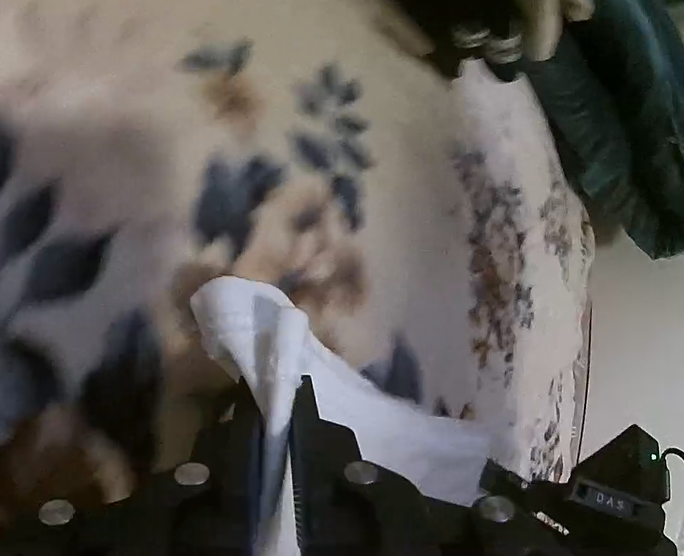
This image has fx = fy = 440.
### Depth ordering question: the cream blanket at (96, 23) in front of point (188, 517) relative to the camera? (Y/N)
N.

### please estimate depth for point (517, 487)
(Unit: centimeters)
About 22.3cm.

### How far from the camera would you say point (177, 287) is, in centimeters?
About 13.8cm.

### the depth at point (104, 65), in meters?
About 0.119m.

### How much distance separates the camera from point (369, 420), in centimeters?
About 19.1cm.

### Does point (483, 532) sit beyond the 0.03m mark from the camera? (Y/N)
Y.

